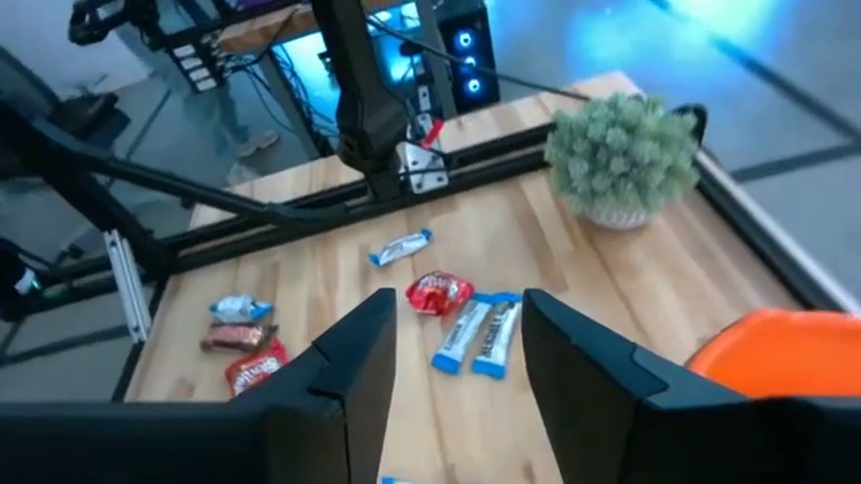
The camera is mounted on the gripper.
breadth of the red packet seen at (x=440, y=291): 5.8 centimeters
the red packet seen at (x=440, y=291) camera range: 48.6 centimeters
